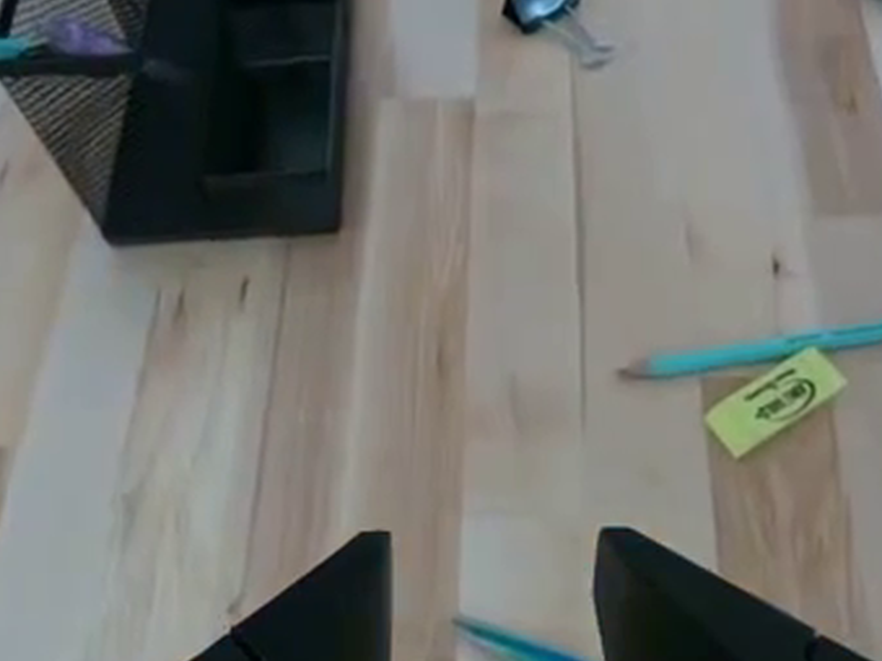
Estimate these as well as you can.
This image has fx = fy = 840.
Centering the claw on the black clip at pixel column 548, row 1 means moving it 5 centimetres right and 11 centimetres up.
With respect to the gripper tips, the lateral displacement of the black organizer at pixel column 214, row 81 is 10 centimetres left.
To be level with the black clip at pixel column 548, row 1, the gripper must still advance 35 centimetres.
